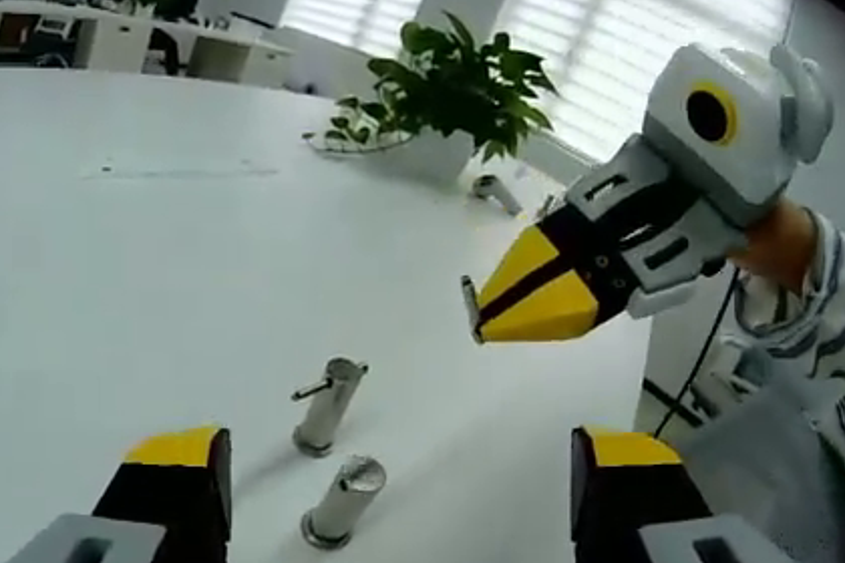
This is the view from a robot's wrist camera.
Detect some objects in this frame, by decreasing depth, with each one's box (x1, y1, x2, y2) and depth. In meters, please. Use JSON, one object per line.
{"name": "green potted plant", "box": [322, 12, 555, 181], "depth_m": 0.808}
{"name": "silver metal cylinder", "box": [292, 358, 368, 458], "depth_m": 0.209}
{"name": "silver metal cylinder", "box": [300, 454, 386, 549], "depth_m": 0.155}

